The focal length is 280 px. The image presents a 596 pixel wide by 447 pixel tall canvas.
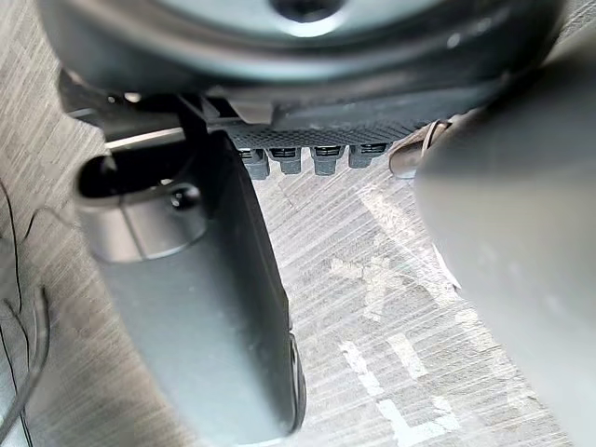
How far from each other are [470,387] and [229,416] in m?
0.74

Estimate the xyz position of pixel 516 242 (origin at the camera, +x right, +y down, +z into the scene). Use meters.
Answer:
(0.056, 0.004, 0.074)

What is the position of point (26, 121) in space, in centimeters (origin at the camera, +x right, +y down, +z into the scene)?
(-88.5, -34.3, 89.2)

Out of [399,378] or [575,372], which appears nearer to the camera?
[575,372]

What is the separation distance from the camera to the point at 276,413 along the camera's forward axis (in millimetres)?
83

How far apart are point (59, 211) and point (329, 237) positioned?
90.6 cm

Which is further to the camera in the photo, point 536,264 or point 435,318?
point 435,318

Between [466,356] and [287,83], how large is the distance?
0.74 metres

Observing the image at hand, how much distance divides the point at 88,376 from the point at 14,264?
513 millimetres

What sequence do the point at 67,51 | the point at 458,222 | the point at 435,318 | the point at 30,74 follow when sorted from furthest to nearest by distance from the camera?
the point at 30,74 → the point at 435,318 → the point at 458,222 → the point at 67,51

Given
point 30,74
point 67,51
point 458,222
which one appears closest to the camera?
point 67,51

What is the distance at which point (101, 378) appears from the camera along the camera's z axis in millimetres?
1034

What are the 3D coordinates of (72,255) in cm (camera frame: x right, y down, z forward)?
(-77.8, 9.2, 95.4)

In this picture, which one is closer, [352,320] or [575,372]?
[575,372]

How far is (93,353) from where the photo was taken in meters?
1.02

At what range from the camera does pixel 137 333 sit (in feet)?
0.17

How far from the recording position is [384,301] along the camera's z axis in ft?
2.16

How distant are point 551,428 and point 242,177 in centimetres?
86.3

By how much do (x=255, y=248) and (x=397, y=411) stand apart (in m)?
0.81

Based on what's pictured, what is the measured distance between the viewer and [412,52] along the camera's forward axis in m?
0.04

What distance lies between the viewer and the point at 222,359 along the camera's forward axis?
6.2 cm

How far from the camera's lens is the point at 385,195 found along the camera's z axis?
0.61 m

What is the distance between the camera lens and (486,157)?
80mm
